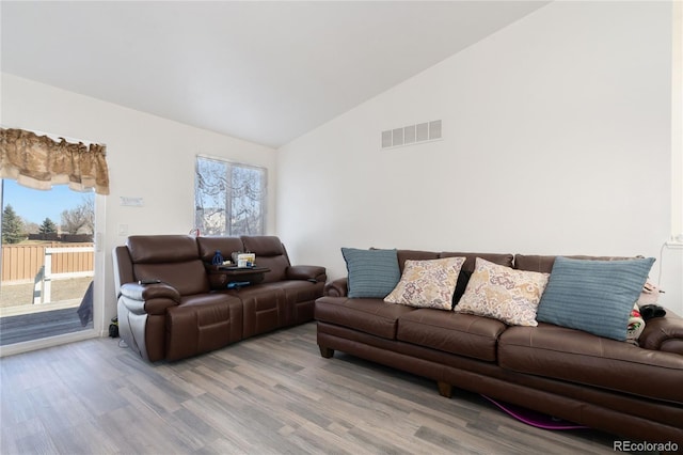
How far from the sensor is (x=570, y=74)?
264 cm

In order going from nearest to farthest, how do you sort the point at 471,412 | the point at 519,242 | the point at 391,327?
the point at 471,412 → the point at 391,327 → the point at 519,242

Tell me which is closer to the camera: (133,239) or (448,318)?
(448,318)

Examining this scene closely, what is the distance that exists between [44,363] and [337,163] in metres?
3.60

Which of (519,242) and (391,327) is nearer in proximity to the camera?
(391,327)

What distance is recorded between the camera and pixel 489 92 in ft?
10.00

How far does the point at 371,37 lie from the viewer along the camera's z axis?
281 centimetres

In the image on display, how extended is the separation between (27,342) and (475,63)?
5119 mm

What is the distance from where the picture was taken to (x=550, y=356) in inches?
67.9

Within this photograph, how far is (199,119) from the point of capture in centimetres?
381

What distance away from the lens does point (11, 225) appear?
283cm

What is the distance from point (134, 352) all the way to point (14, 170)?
1957 mm

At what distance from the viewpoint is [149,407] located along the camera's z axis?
1939 millimetres

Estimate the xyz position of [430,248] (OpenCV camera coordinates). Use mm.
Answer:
(1002, 234, 3406)

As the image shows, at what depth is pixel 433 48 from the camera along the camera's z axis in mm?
3074

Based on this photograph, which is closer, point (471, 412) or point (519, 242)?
point (471, 412)

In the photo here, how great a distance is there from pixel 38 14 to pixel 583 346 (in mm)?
4155

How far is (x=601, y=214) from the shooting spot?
2518 millimetres

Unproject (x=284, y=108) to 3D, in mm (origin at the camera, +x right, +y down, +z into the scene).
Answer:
(-722, -1505, 3834)

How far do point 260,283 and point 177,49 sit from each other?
8.27 feet

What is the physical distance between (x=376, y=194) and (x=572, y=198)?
6.51 feet

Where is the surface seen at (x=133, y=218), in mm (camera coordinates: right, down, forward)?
(-2370, -104, 3461)

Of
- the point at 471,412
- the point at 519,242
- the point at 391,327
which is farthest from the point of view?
the point at 519,242
